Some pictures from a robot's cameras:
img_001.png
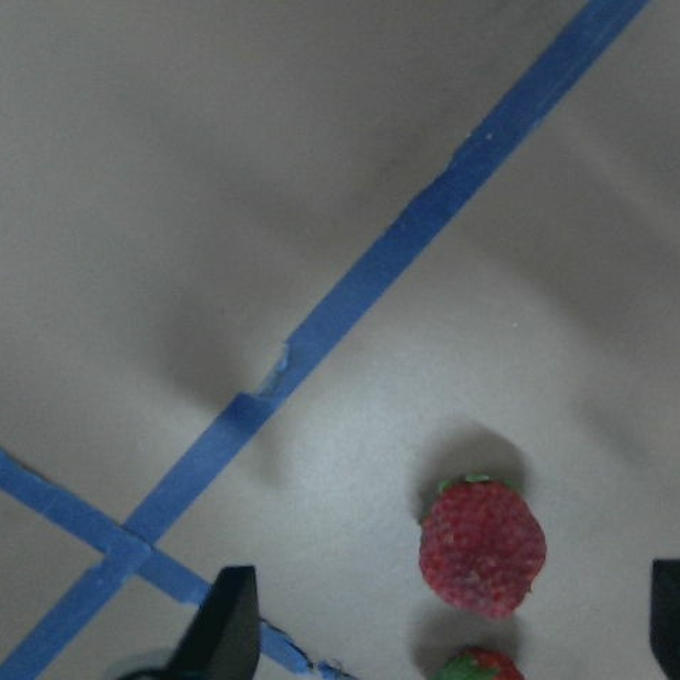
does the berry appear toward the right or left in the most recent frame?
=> right
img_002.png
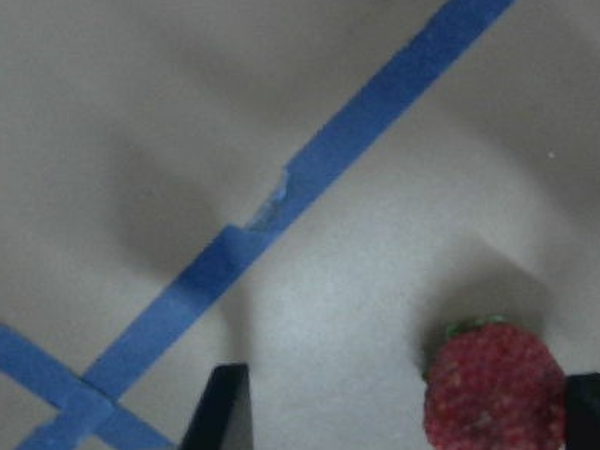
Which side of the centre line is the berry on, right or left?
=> right
